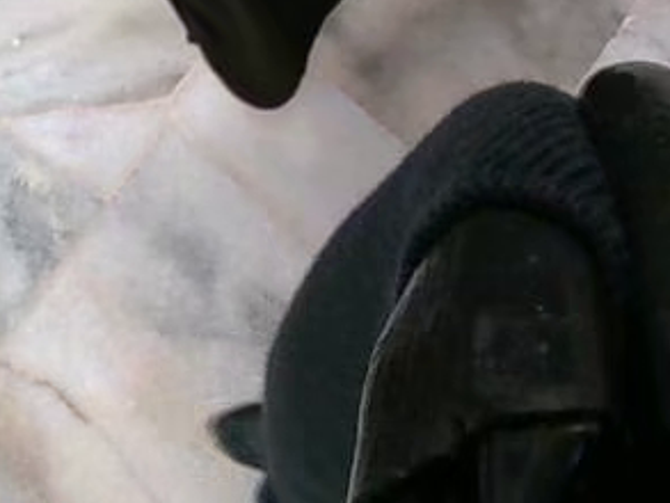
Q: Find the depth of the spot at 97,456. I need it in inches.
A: 29.8 in from the camera.
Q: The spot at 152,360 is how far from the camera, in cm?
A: It's roughly 77.1 cm from the lens.
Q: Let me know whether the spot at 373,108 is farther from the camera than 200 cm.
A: no
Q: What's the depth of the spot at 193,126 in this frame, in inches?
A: About 32.8 in from the camera.
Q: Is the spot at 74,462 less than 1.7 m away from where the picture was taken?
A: yes
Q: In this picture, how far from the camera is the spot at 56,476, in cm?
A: It's 75.6 cm away.
